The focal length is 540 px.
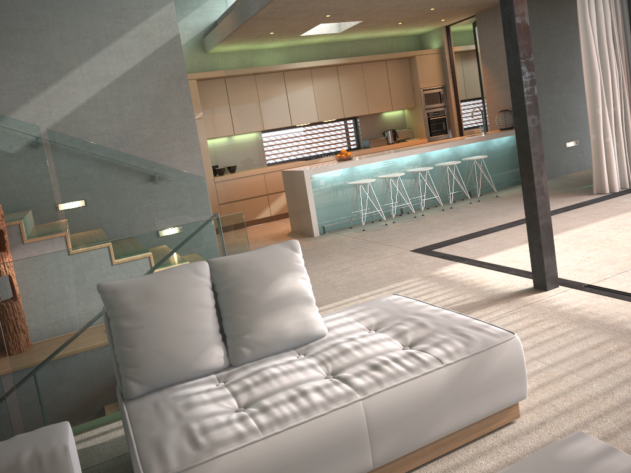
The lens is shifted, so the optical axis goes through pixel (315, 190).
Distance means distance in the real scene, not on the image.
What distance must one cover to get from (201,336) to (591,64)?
635 cm

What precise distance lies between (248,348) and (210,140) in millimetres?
7162

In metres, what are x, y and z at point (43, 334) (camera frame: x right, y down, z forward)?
(-1.39, 0.73, 2.79)

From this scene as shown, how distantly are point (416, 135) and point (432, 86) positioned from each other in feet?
3.20

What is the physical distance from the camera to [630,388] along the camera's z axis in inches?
97.6

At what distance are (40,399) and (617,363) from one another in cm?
293

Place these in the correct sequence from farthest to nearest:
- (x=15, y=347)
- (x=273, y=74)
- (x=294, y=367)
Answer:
(x=273, y=74) > (x=15, y=347) > (x=294, y=367)

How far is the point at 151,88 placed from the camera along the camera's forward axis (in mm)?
6296

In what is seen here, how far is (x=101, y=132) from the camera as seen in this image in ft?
20.0

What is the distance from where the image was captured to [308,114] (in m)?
9.61

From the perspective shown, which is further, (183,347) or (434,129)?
(434,129)

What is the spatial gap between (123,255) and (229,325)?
2.74ft

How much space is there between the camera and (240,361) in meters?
2.46

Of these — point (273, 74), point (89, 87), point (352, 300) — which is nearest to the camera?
point (352, 300)

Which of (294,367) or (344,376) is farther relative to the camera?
(294,367)

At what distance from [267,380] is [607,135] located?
20.6ft

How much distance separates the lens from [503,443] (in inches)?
88.0

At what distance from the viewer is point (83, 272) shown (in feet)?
9.39

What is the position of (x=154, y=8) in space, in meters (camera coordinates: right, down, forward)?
(-1.86, -2.10, 6.28)

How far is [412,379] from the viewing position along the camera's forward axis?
209 centimetres

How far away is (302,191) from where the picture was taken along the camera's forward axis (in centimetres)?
730

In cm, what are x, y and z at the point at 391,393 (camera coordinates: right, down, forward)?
(29, 76, 204)

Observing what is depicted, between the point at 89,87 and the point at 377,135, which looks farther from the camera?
the point at 377,135
